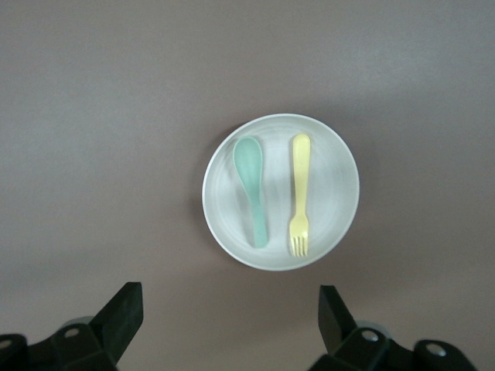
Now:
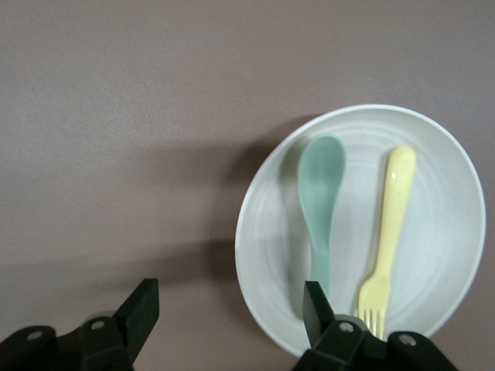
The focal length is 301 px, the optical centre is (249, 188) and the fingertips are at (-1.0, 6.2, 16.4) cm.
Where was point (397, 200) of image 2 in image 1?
[301, 168]
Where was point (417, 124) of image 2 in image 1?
[305, 121]
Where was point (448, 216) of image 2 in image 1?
[339, 172]
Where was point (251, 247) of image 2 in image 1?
[215, 209]
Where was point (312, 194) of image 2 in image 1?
[245, 173]
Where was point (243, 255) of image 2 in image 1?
[210, 214]
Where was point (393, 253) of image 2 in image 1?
[304, 200]
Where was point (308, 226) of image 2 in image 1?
[246, 192]
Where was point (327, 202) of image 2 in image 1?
[255, 176]
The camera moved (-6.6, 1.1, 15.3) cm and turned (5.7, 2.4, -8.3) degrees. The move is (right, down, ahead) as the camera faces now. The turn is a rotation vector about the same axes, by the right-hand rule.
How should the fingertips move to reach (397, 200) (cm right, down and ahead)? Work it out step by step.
Match in image 1: (301, 168)
Lens distortion: small
Without the rotation = (301, 168) rotated by (-5.7, -2.4, 8.3) degrees = (288, 205)
Disparity in x = 288 - 397 = -109 px
Pixels from centre = 288 - 249 = 39 px
Depth = (focal length * move right - pixels from centre * move ahead) / disparity = (301 * (-6.6) - 39 * 15.3) / (-109) = (-1986.6 - 596.7) / (-109) = -2583.3 / (-109) = 23.7 cm
Right of the camera = (x - centre x) * depth / focal length = (397 - 249) * 23.7 / 301 = 11.7 cm
Down from the camera = (y - centre y) * depth / focal length = (200 - 188) * 23.7 / 301 = 0.9 cm
From the fingertips = (right, down, depth) - fingertips = (11.7, 0.9, 23.7) - (-1.0, 6.2, 16.4) = (12.7, -5.3, 7.3) cm
Between the fingers? no
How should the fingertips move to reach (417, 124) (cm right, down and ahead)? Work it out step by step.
Match in image 1: (305, 121)
Lens distortion: small
Without the rotation = (305, 121) rotated by (-5.7, -2.4, 8.3) degrees = (298, 160)
Disparity in x = 298 - 417 = -119 px
Pixels from centre = 298 - 249 = 49 px
Depth = (focal length * move right - pixels from centre * move ahead) / disparity = (301 * (-6.6) - 49 * 15.3) / (-119) = (-1986.6 - 749.7) / (-119) = -2736.3 / (-119) = 23.0 cm
Right of the camera = (x - centre x) * depth / focal length = (417 - 249) * 23.0 / 301 = 12.8 cm
Down from the camera = (y - centre y) * depth / focal length = (124 - 188) * 23.0 / 301 = -4.9 cm
From the fingertips = (right, down, depth) - fingertips = (12.8, -4.9, 23.0) - (-1.0, 6.2, 16.4) = (13.8, -11.1, 6.6) cm
Between the fingers? no
